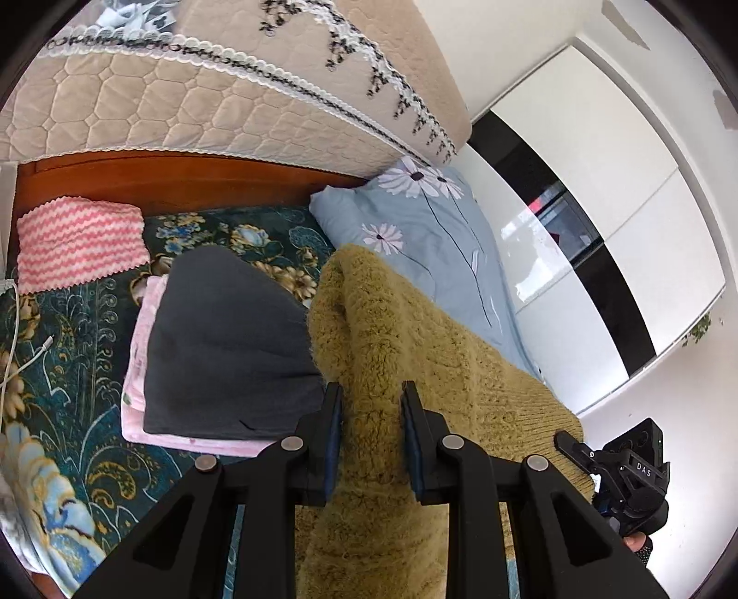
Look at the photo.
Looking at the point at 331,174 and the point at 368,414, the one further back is the point at 331,174.
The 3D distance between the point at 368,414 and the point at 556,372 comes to 1.998 m.
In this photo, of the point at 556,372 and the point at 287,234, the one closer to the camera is the point at 287,234.
